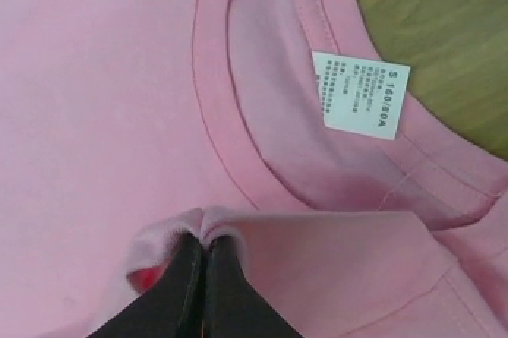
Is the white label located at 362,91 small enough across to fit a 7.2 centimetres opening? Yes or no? yes
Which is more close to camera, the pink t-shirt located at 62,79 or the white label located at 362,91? the white label
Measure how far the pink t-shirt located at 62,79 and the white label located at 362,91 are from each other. 16.3 centimetres
